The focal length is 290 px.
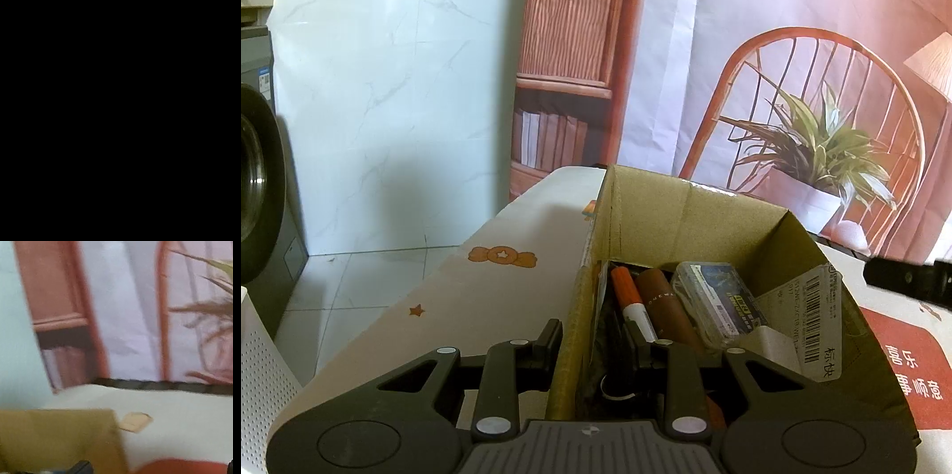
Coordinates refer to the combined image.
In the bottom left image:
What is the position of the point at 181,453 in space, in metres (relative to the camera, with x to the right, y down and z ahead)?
(0.073, 0.109, 0.324)

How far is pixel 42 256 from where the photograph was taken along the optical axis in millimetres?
573

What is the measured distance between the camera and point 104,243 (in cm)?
49.4

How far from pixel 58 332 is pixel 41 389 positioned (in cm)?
54.2

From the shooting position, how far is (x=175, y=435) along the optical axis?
36.0 centimetres

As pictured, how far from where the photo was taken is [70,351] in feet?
2.070

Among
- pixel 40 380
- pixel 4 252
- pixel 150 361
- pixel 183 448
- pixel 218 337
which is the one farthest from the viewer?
pixel 40 380

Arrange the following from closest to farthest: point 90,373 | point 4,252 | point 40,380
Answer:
point 90,373, point 4,252, point 40,380

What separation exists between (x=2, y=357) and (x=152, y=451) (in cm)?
87.8

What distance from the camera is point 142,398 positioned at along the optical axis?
471 mm

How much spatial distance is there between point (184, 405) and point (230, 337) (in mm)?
131

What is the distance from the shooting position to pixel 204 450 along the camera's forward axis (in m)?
0.318

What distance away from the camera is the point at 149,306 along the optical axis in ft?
1.640

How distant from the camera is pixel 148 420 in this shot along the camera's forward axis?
408 mm

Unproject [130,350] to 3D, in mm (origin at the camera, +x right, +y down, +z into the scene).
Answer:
(25, -12, 557)

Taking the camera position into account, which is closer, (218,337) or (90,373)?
(218,337)

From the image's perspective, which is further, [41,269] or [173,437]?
[41,269]

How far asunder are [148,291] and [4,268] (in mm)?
692

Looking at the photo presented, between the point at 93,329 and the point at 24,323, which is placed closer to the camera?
the point at 93,329

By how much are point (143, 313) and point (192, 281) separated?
0.108 meters

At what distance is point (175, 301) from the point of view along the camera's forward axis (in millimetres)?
470

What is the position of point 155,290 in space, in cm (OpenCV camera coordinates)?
(6.3, -11.0, 48.1)

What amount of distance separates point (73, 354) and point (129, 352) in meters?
0.134
